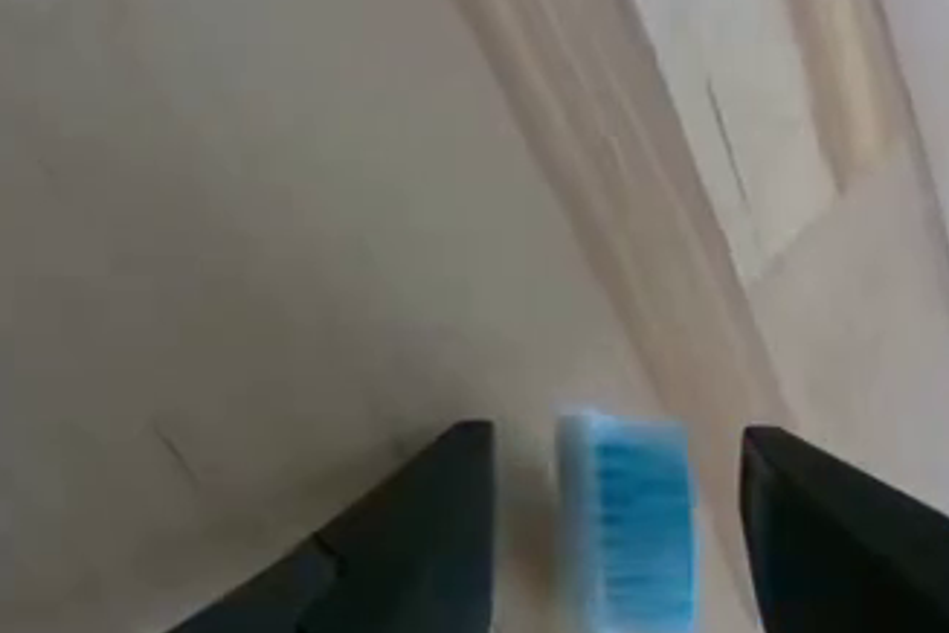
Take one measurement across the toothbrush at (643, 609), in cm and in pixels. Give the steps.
True size ≈ 1.6 cm
Opposite edges: (571, 612), (695, 608)
Apparent size = √((695 − 571)² + (612 − 608)²) = 124 px
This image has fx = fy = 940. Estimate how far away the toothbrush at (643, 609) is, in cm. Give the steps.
Distance = focal length × true size ÷ apparent size = 940 × 1.6 ÷ 124 = 12.1 cm
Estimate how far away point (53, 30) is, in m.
0.08
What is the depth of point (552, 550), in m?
0.12
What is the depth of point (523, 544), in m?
0.12
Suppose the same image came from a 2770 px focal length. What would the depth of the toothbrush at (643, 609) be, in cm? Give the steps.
Distance = focal length × true size ÷ apparent size = 2770 × 1.6 ÷ 124 = 35.7 cm
